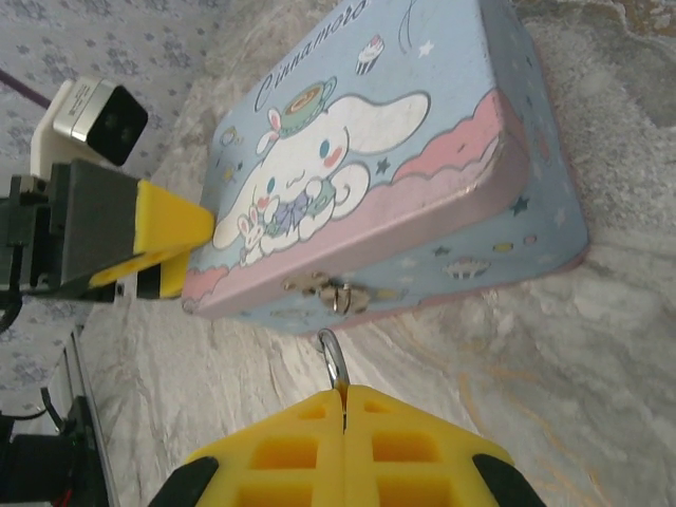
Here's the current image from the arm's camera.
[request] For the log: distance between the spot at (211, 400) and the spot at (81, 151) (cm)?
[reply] 18.6 centimeters.
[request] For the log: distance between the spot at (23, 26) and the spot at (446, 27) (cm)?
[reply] 68.6 centimeters.
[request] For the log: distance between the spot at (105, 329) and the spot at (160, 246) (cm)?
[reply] 45.0 centimeters.
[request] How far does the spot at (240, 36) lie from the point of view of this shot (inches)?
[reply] 21.9 inches.
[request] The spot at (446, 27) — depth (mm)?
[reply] 128 millimeters.
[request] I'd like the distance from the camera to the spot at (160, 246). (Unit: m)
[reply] 0.189 meters.
